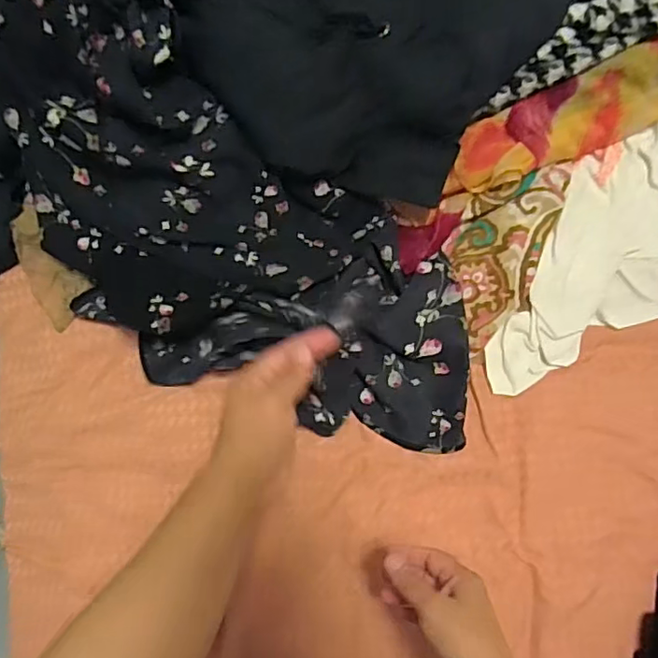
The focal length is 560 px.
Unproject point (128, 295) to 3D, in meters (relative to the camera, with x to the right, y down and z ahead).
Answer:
(-0.193, -0.029, 0.537)

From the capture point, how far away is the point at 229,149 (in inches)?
20.89

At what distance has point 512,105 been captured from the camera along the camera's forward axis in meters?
0.575

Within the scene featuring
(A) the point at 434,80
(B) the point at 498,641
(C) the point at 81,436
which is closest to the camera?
(B) the point at 498,641

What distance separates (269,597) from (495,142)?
49.5 centimetres

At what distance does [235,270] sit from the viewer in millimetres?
544

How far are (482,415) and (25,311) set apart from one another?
50.4 centimetres

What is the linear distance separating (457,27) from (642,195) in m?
0.253

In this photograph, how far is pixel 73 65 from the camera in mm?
468

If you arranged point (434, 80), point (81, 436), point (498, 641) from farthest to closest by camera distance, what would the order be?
point (81, 436), point (434, 80), point (498, 641)

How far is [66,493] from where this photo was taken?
0.562 metres

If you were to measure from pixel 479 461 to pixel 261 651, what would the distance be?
301 millimetres

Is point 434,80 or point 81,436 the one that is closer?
point 434,80

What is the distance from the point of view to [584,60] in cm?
56.6

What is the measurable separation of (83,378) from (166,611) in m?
0.352

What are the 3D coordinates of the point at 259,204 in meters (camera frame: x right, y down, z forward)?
(-0.068, -0.113, 0.553)

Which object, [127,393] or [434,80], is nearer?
[434,80]

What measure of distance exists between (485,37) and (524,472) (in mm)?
403

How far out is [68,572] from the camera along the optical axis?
56.3 cm

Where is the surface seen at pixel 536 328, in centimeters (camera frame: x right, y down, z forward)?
(21.1, 0.5, 59.8)

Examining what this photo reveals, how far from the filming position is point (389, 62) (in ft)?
1.728

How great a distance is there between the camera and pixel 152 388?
0.590 m
